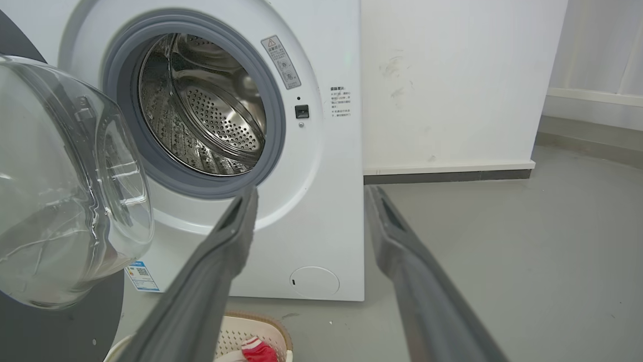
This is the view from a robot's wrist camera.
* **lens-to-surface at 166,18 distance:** 39.7 cm
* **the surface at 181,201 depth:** 56.7 cm
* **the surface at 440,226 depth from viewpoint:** 89.7 cm
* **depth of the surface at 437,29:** 87.0 cm
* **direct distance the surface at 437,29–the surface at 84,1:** 89.9 cm
